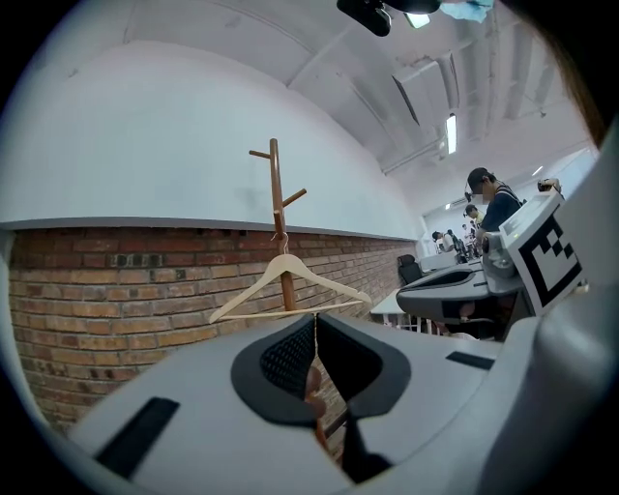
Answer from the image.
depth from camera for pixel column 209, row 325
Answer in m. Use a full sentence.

The distance from the camera to pixel column 209, row 325 is 0.450 m.

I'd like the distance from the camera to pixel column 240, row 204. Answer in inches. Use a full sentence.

Seen from the camera, pixel column 240, row 204 lies at a depth of 20.7 in.

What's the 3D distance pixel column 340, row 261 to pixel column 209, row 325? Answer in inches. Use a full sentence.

Taking depth into account, pixel column 340, row 261 and pixel column 209, row 325 are 35.2 in apart.

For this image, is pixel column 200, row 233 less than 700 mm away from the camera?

Yes.

